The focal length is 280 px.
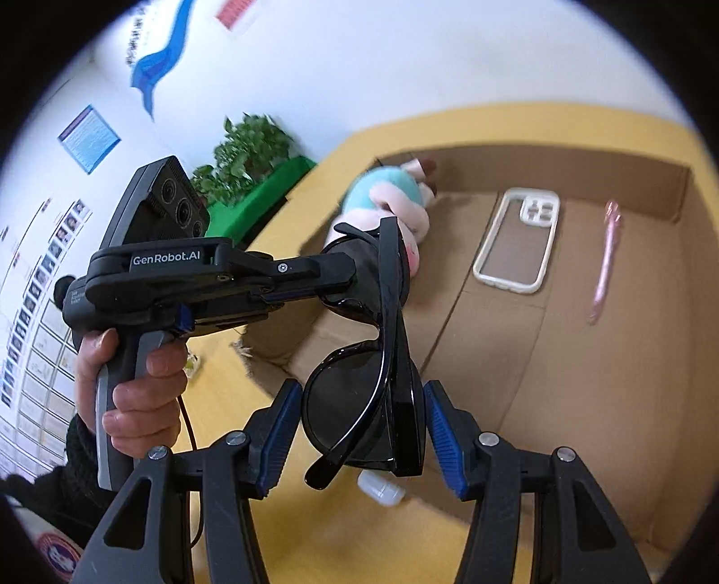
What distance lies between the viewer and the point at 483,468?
0.216 feet

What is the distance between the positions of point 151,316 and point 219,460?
8.8 centimetres

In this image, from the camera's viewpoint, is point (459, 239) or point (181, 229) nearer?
point (181, 229)

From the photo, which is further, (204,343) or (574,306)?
(204,343)

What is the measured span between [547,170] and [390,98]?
67.7 centimetres

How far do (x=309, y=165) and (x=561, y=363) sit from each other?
1.296 metres

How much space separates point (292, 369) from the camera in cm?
32.6

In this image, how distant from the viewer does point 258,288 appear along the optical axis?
12.6 cm

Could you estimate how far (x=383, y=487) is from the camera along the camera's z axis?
0.184m

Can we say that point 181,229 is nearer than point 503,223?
Yes

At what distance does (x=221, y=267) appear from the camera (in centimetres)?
9.9

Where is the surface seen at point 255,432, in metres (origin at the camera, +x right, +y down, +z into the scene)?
(-0.035, 0.040, 0.080)

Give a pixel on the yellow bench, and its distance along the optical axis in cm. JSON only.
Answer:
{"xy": [234, 395], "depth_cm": 37.2}

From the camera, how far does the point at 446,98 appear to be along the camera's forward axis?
1.921 ft

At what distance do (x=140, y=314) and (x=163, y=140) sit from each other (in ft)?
8.215

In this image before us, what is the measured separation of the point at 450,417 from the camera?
0.088m

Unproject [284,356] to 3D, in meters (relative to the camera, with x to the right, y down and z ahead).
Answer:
(-0.097, 0.059, 0.336)

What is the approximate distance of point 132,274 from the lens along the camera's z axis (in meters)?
0.083
